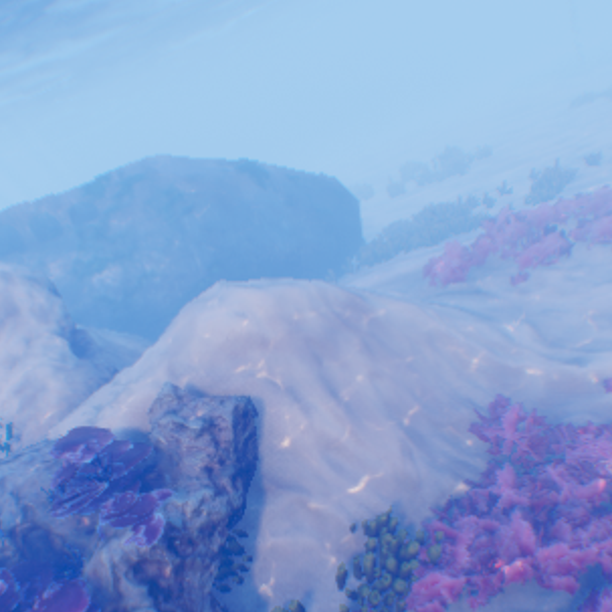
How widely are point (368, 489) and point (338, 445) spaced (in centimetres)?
85

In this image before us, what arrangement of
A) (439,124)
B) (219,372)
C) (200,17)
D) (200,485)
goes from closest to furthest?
(200,485) → (219,372) → (200,17) → (439,124)

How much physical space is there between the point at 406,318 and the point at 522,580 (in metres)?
5.35

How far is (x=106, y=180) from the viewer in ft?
71.6

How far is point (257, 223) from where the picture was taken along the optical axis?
71.0 feet

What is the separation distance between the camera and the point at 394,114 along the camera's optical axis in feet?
276

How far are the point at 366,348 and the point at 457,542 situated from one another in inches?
145

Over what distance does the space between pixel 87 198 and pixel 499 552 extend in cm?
1761

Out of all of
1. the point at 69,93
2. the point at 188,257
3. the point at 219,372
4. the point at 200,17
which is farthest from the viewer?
the point at 69,93

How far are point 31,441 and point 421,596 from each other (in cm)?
789

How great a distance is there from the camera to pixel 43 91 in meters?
47.1

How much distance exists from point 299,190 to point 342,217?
5.96 ft

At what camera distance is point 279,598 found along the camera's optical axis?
9.00 meters

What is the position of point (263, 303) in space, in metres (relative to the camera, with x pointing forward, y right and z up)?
(11.35, -0.76, -0.05)

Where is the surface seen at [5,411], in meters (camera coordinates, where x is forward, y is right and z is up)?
(12.81, -6.27, -2.20)

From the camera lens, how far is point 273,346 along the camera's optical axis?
10.8m

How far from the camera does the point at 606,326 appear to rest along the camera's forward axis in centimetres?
1414

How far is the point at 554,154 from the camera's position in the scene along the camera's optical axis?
31281 millimetres

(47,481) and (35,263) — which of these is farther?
(35,263)

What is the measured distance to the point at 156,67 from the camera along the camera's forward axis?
62.4 metres

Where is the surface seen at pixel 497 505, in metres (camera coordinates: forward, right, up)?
(9.61, 2.88, -3.06)

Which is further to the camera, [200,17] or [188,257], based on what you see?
[200,17]

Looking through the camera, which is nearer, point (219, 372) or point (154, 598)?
point (154, 598)
